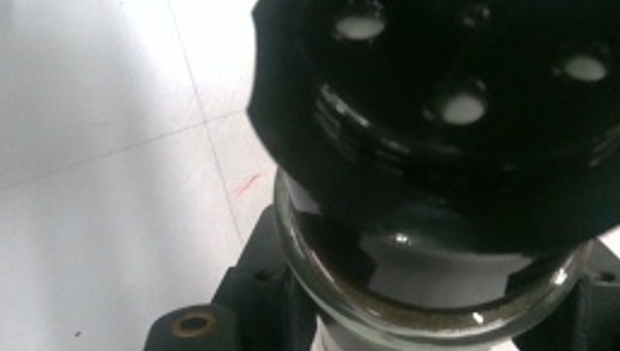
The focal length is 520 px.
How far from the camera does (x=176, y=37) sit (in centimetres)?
28.0

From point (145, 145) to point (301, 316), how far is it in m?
0.185

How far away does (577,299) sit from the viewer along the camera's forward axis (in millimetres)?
72

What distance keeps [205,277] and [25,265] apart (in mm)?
77

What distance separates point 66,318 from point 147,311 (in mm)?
32

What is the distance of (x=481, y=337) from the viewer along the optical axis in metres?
0.064

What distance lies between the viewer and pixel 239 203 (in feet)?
0.739

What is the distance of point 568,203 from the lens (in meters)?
0.042

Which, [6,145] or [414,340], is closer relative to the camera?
[414,340]

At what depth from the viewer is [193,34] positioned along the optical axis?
27.9cm

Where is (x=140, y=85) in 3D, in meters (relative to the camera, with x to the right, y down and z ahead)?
(-0.082, -0.043, 0.267)

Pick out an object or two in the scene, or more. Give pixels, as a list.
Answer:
- black cap [469,75]

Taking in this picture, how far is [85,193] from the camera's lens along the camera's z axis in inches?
9.40

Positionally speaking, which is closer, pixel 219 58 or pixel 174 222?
pixel 174 222

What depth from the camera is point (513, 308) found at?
64 millimetres

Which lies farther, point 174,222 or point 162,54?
point 162,54

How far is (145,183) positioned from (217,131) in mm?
39

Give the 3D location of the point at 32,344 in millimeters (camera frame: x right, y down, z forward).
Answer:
(-105, 65, 206)
